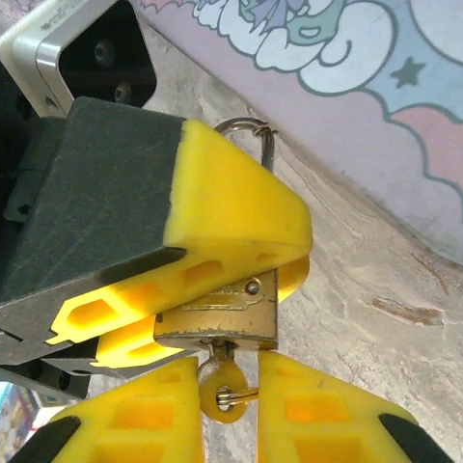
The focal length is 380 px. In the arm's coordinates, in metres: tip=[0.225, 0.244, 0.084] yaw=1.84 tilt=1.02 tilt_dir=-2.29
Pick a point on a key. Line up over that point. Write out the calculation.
Key: pixel (224, 388)
Going straight down, the gripper lands at: (230, 374)
Offset right in the image: about 0.001 m
Offset up in the image: about -0.003 m
Image right, in the arm's axes = (cos(yaw), sin(yaw)) = (cos(1.84), sin(1.84)) = (-0.266, 0.964)
Image up, in the arm's axes = (-sin(yaw), cos(yaw)) = (-0.964, -0.266)
Move = offset right * image right + offset up * image up = 0.001 * (-0.266, 0.964) + (-0.003) * (-0.964, -0.266) = (0.003, 0.002) m
New position = tip + move = (0.225, 0.244) + (0.003, 0.002) = (0.228, 0.246) m
Length of the move = sqrt(0.003^2 + 0.002^2) = 0.004 m
Lined up before moving (within 0.02 m)? 0.004 < 0.02, so yes
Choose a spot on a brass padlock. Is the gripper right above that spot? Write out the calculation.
Brass padlock: pixel (220, 311)
Going straight down, the gripper lands at: (230, 374)
Offset right in the image: about 0.005 m, after correcting for the viewing angle (in raw pixels, the point is left of the landing spot)
Offset up in the image: about 0.014 m
Image right, in the arm's axes = (cos(yaw), sin(yaw)) = (cos(1.84), sin(1.84)) = (-0.266, 0.964)
Image up, in the arm's axes = (-sin(yaw), cos(yaw)) = (-0.964, -0.266)
Move = offset right * image right + offset up * image up = 0.005 * (-0.266, 0.964) + 0.014 * (-0.964, -0.266) = (-0.015, 0.001) m
New position = tip + move = (0.225, 0.244) + (-0.015, 0.001) = (0.210, 0.245) m
Length of the move = sqrt((-0.015)^2 + 0.001^2) = 0.015 m
Lined up (within 0.02 m)? 0.015 < 0.02, so yes
